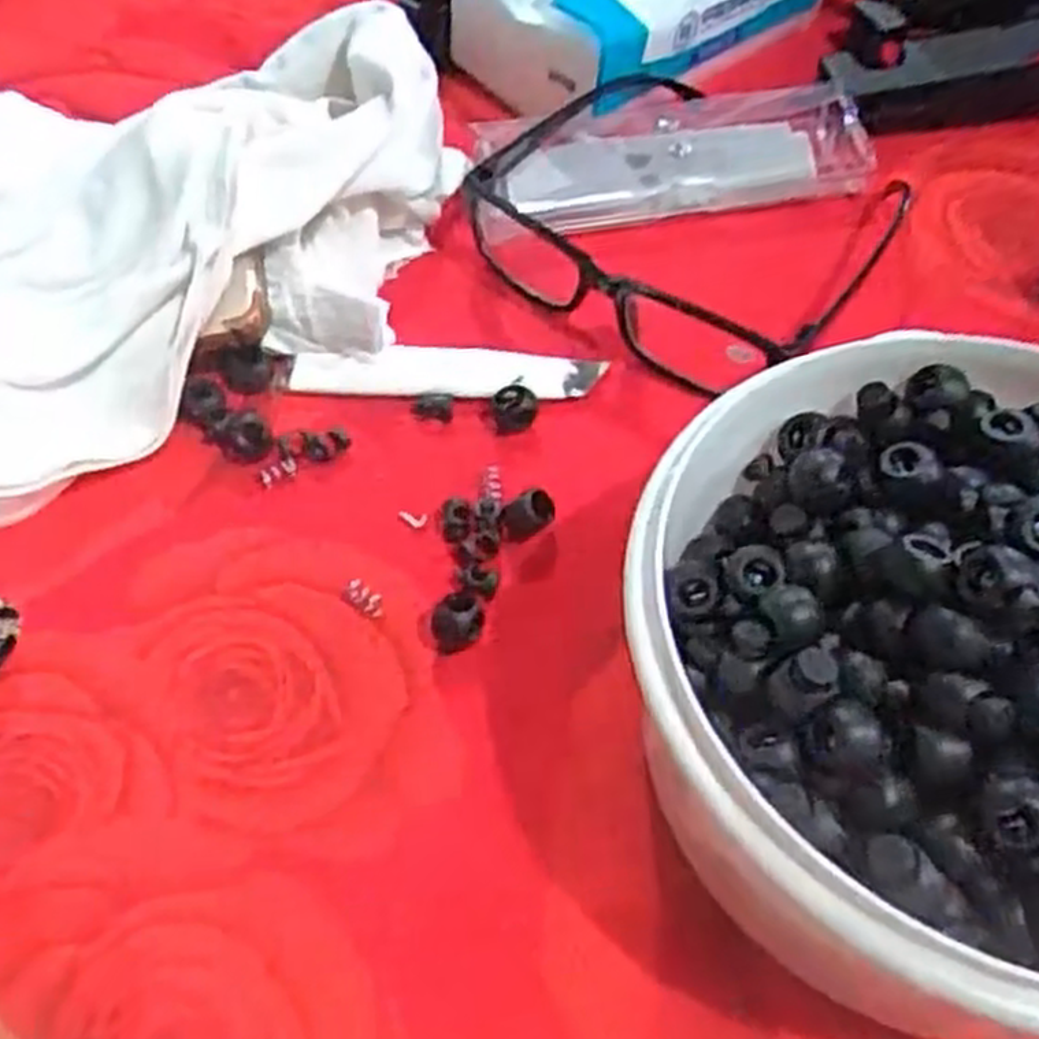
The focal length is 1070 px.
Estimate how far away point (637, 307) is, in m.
0.39
